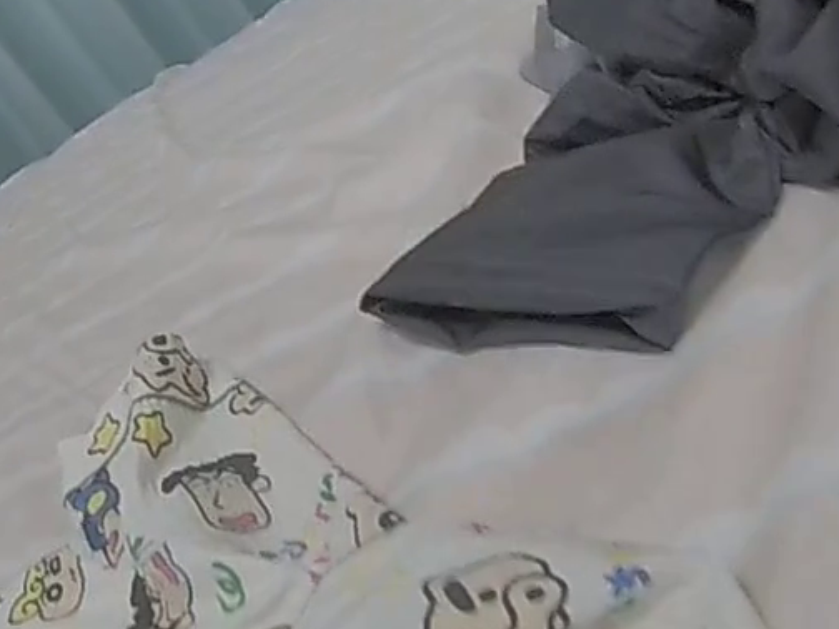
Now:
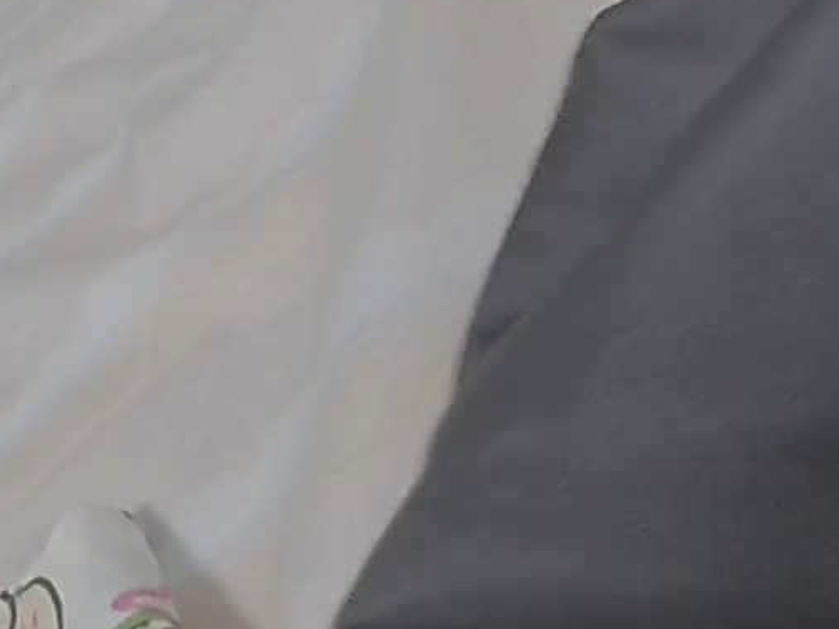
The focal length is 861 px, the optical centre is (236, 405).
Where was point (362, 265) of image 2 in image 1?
[408, 242]
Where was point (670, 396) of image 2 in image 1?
[447, 253]
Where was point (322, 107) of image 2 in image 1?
[416, 188]
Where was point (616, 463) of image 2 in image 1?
[431, 264]
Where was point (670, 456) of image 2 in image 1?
[442, 263]
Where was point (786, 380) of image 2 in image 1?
[470, 251]
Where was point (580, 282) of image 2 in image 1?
[442, 232]
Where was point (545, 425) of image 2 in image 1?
[420, 257]
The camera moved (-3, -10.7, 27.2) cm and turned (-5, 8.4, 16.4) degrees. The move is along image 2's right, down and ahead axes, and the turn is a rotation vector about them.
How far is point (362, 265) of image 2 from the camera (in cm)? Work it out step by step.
Same point in image 1: (408, 242)
Lens distortion: small
Corrected for the turn = (408, 242) rotated by (5, -8.4, -16.4) degrees = (220, 142)
Shift in x = 220 − 362 = -142 px
Pixels from centre = 220 − 236 = -16 px
Depth = (focal length × move right − pixels from centre × move ahead) ÷ shift = (861 × (-3) − (-16) × 27.2) ÷ (-142) = (-2583 − (-435.2)) ÷ (-142) = -2147.8 ÷ (-142) = 15.1 cm
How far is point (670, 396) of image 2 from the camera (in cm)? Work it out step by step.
Same point in image 1: (447, 253)
Lens distortion: too large to triangulate
Depth by eye ≈ 7.6 cm
